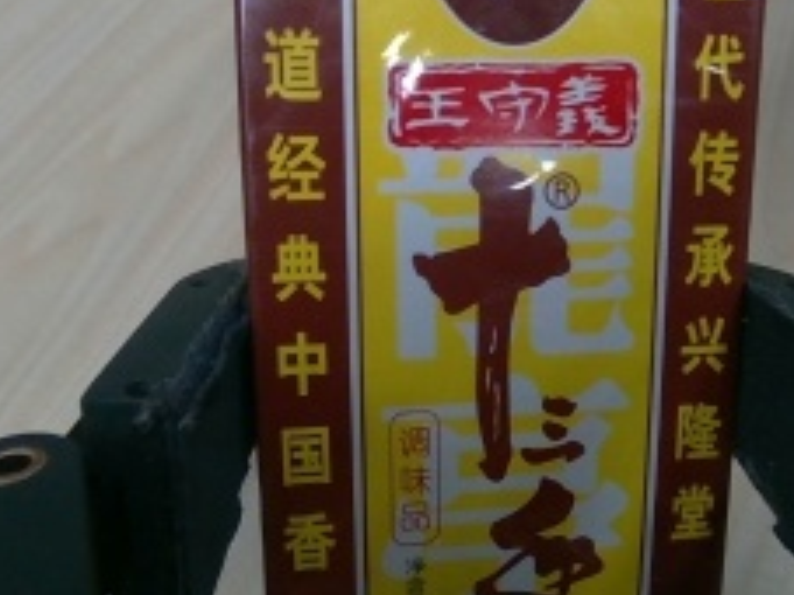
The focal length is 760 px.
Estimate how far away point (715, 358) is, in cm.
8.6
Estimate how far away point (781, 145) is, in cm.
18.3
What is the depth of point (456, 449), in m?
0.085
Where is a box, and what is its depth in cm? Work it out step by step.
Pixel: (501, 15)
Opposite edges: (250, 264), (743, 264)
Size in the image = 743 - 250 = 493 px
True size ≈ 5.4 cm
Depth = focal length × true size / size in the image = 760 × 5.4 / 493 = 8.3 cm
